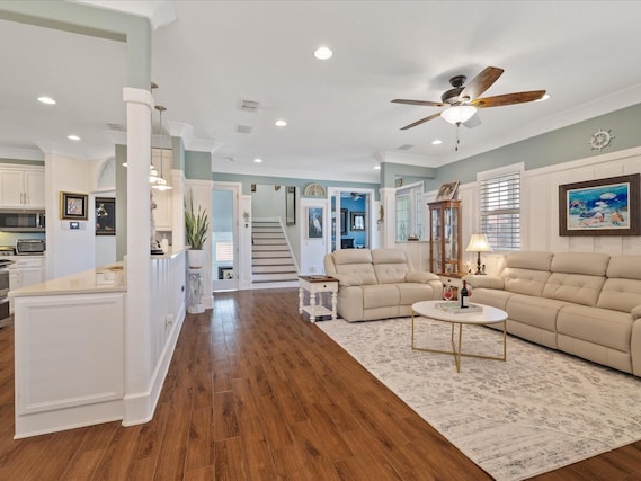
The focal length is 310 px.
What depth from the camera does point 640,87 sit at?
343 cm

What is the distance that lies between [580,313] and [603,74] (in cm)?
249

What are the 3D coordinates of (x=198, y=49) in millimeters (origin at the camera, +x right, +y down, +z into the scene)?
(-1068, -1683, 2709)

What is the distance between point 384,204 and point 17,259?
6.44 m

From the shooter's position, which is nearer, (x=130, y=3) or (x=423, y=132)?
(x=130, y=3)

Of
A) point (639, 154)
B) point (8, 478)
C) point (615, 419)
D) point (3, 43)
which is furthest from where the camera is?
point (639, 154)

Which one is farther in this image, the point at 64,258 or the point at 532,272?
the point at 64,258

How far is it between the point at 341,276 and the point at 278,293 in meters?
2.52

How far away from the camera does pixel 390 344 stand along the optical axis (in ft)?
11.5

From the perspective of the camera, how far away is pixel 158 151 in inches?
188

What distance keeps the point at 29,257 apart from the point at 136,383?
4745mm

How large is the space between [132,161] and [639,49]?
4356mm

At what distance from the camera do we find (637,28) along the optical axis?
2.48m

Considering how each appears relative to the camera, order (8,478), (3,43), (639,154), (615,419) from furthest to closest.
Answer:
1. (639,154)
2. (3,43)
3. (615,419)
4. (8,478)

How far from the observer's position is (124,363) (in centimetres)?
212

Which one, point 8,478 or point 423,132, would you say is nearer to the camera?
point 8,478

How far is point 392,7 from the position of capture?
223 cm

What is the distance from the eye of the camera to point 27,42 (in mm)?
2593

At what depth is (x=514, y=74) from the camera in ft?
10.4

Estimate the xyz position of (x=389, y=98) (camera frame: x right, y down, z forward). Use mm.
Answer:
(828, -1710, 3709)

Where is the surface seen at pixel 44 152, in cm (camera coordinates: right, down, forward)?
(-473, -151, 529)

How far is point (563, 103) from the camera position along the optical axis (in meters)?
3.90

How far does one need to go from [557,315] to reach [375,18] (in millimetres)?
3341
